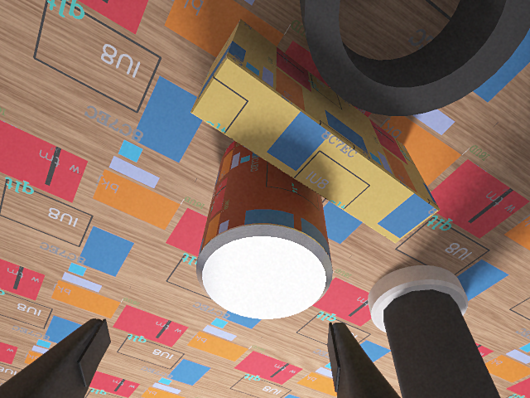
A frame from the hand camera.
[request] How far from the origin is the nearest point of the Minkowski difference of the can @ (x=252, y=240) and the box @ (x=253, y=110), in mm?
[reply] 7 mm.
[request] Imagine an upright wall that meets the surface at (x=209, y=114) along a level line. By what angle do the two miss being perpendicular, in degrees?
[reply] 0°.
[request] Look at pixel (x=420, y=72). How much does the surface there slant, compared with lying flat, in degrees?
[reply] 90°.
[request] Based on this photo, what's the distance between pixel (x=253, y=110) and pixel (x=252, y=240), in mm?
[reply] 62 mm.
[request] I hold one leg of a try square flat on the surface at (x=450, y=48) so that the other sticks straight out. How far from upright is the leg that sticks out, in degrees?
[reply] 90°.
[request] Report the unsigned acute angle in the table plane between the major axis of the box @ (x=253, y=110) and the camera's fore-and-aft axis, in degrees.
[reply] 56°.
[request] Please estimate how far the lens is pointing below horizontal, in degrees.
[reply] 53°.
